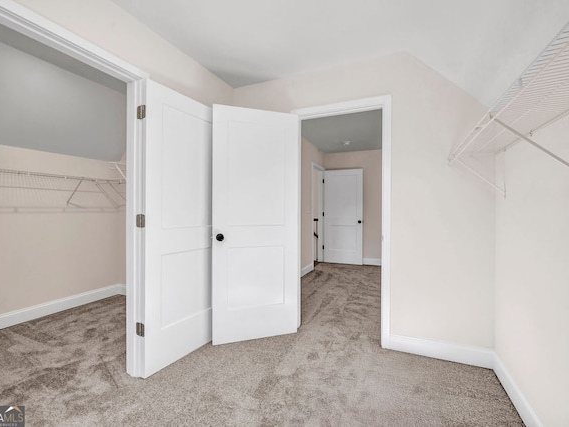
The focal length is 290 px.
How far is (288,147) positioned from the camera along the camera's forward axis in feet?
8.25

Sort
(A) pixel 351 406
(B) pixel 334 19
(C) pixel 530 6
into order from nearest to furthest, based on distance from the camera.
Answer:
(C) pixel 530 6
(A) pixel 351 406
(B) pixel 334 19

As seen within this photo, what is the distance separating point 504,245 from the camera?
188cm

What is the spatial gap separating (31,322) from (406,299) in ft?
11.3

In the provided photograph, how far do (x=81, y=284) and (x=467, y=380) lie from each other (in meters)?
3.81

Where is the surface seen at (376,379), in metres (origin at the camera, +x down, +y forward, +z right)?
(1.08, 1.88, 0.60)

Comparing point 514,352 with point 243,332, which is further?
point 243,332

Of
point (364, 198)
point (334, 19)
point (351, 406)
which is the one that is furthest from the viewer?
point (364, 198)

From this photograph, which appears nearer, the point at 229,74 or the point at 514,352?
the point at 514,352

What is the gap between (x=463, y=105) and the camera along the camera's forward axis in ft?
6.86

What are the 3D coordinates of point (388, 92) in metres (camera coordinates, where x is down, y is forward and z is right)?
(-0.97, 2.31, 0.83)

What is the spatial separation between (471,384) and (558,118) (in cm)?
161

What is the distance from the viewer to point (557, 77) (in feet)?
2.92

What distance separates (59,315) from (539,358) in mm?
3886

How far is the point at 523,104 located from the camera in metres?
1.13

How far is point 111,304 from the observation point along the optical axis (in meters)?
3.29

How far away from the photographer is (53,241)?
301 cm

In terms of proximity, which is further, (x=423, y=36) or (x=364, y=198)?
(x=364, y=198)

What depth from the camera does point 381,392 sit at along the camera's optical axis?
5.73ft

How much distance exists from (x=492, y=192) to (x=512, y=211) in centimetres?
34

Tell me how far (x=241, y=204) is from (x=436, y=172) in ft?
5.01

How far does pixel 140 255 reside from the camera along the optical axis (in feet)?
6.11

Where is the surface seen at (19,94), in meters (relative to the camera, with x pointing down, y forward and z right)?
(-1.00, 2.39, -2.24)
